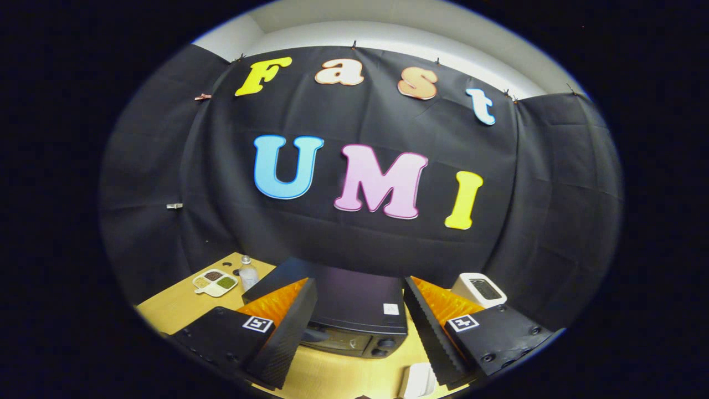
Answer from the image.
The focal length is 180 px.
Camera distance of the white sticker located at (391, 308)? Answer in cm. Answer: 31.1
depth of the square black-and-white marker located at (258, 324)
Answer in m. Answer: 0.060
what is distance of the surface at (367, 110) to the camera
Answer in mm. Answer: 691
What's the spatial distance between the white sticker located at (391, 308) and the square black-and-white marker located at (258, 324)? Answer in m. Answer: 0.324
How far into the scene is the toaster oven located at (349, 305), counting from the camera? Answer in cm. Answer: 31.4
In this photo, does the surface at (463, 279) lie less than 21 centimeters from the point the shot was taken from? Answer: No
